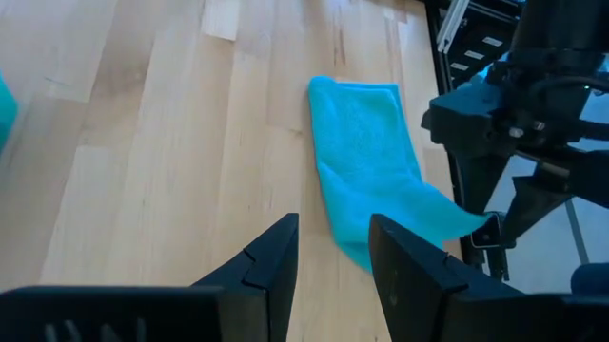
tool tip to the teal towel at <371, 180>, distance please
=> 30.2 cm.
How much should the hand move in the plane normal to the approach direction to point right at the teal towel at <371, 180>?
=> Right 7.2 cm, then down 9.1 cm.
